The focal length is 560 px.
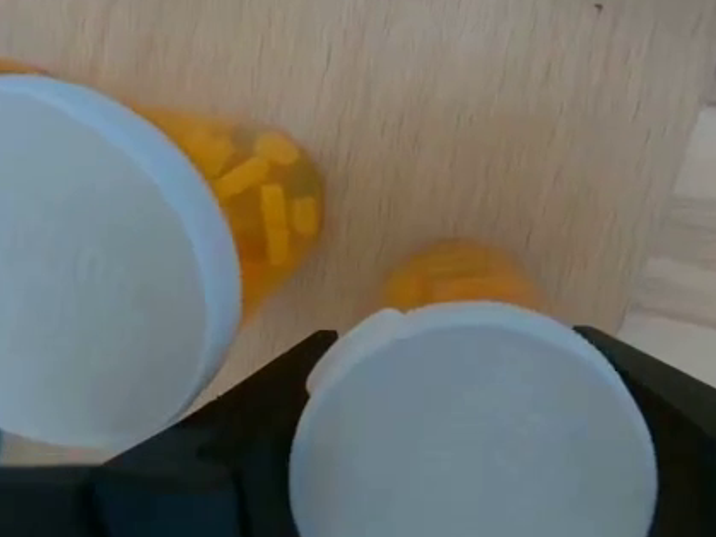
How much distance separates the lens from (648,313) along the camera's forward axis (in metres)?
0.17

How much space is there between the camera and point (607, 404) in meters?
0.06

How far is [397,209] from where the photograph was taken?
12.7cm

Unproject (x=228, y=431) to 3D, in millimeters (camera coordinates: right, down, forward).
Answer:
(-15, 19, 66)

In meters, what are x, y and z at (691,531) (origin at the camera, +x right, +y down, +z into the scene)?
(0.041, 0.032, 0.065)

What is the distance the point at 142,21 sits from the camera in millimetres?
128

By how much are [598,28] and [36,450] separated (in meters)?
0.18

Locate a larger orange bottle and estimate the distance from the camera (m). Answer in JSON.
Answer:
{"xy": [38, 255], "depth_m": 0.058}

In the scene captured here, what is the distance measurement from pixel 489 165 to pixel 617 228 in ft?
0.11

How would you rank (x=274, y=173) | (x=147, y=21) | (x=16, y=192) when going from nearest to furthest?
1. (x=16, y=192)
2. (x=274, y=173)
3. (x=147, y=21)

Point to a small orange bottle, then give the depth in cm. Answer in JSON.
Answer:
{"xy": [474, 443], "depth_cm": 6.0}

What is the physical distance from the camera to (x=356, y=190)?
12.7 centimetres

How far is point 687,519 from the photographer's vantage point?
6.5cm

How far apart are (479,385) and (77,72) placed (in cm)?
12.2

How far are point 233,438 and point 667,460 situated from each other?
2.15 inches

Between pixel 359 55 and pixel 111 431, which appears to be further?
pixel 359 55

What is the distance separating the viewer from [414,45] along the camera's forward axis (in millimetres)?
118

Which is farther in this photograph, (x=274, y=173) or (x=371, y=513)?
(x=274, y=173)

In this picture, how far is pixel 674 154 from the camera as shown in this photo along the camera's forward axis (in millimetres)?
116
